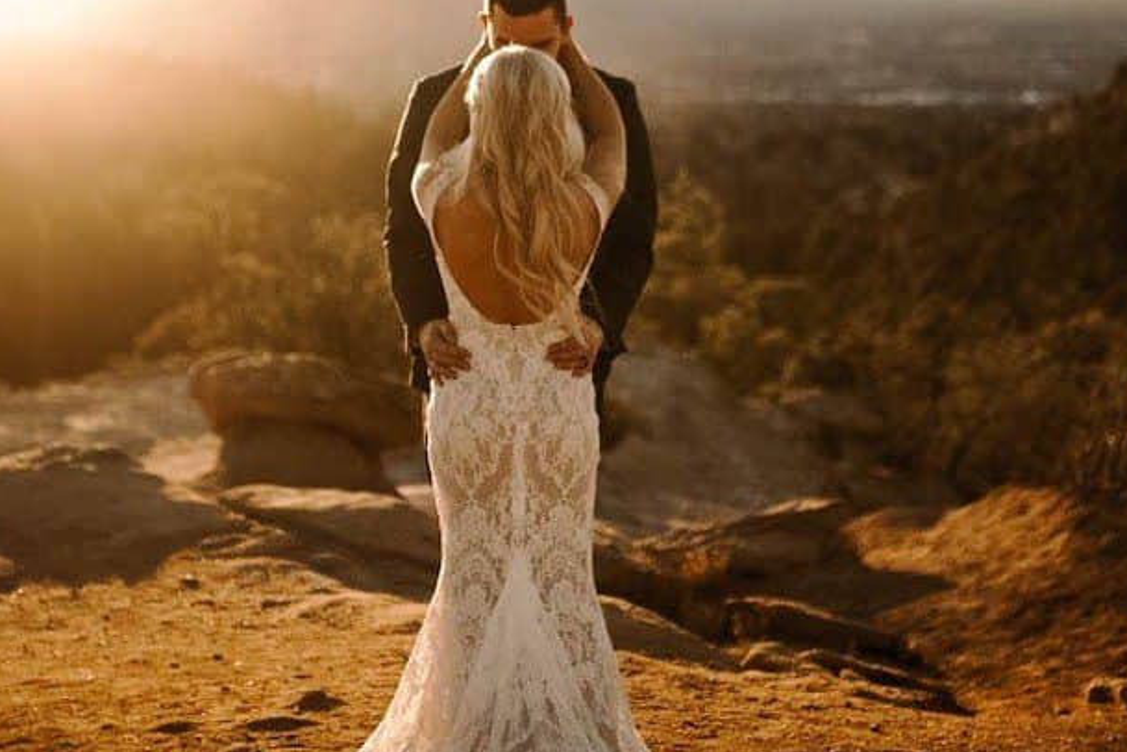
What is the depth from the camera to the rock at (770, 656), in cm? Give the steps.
Opposite edges: (740, 656), (794, 659)
Actual span across the line of sight ~ 30.2 cm
Apparent span = sqrt((794 - 740)**2 + (659 - 656)**2) = 54 px
Focal length ~ 1400 px
Distance = focal length * actual span / apparent span = 1400 * 30.2 / 54 = 783.0 cm
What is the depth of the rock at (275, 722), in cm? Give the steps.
Opposite edges: (245, 724), (312, 724)
Actual span across the line of sight ~ 26.7 cm
Apparent span = 312 - 245 = 67 px
Distance = focal length * actual span / apparent span = 1400 * 26.7 / 67 = 557.9 cm
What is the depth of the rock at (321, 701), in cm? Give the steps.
Opposite edges: (291, 704), (343, 700)
Actual span across the line of sight ~ 21.7 cm
Apparent span = sqrt((343 - 291)**2 + (704 - 700)**2) = 52 px
Distance = focal length * actual span / apparent span = 1400 * 21.7 / 52 = 584.2 cm
